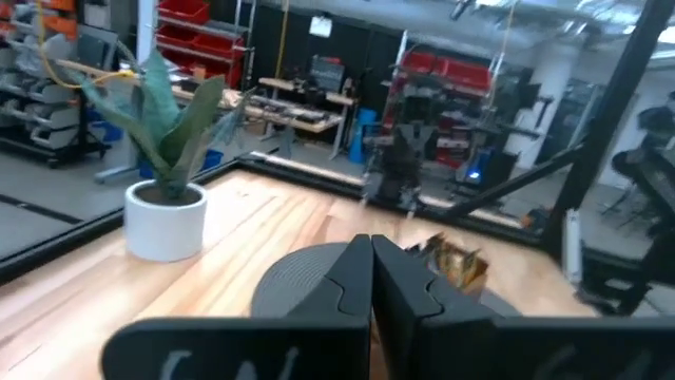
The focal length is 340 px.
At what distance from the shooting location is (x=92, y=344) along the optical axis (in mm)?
292

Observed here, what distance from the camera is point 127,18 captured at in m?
3.879

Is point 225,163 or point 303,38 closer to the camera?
point 225,163

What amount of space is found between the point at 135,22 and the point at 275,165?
168.21 inches

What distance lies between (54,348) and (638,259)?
1036mm

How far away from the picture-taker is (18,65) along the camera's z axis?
2.430 metres

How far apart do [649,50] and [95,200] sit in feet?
9.219

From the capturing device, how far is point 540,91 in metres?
4.121

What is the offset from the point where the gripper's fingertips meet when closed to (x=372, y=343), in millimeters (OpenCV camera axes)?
(20, 120, 206)

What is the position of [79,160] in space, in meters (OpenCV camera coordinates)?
(-2.178, -0.269, 2.823)

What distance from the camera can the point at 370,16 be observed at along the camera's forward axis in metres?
4.528

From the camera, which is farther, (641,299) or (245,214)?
(641,299)

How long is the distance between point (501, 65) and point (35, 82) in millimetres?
4773

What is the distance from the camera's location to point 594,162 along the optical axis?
67.2cm

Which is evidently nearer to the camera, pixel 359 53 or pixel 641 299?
pixel 641 299

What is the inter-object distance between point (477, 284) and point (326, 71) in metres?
4.612

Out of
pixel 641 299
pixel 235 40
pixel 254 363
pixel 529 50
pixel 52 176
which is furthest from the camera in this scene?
pixel 235 40

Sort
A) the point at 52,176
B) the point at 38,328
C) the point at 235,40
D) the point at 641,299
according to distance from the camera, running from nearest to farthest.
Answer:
the point at 38,328
the point at 641,299
the point at 52,176
the point at 235,40

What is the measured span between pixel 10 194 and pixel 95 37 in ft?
3.922

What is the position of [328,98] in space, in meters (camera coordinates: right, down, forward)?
(-0.156, -1.253, 4.532)

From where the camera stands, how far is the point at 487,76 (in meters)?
4.431

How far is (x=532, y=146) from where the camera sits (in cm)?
410.4

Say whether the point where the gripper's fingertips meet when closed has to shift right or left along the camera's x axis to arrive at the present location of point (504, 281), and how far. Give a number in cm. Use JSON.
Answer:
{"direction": "right", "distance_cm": 26.9}

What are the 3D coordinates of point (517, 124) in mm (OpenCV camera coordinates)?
(2122, -829, 4070)

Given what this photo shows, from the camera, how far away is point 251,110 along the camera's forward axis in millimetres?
2087

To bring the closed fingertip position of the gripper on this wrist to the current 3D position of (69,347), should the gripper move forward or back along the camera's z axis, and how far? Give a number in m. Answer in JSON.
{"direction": "forward", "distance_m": 0.175}

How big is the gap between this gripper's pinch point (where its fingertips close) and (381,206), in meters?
0.676
